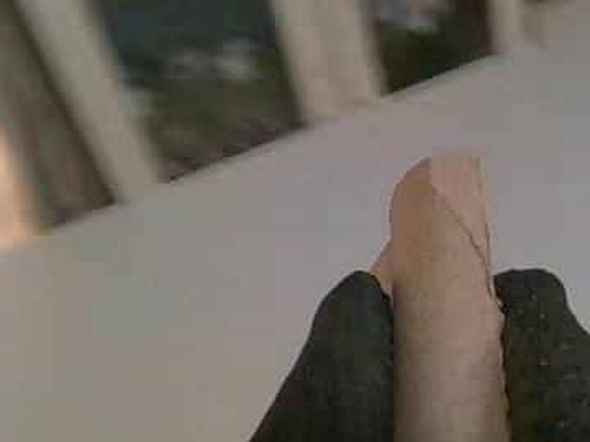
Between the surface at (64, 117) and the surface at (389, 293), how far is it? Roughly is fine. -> approx 95 centimetres
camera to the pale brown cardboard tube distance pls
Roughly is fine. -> I'd say 7 centimetres.
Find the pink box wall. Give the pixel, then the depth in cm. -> I can't see the pink box wall here.
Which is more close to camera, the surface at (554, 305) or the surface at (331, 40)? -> The surface at (554, 305) is closer to the camera.
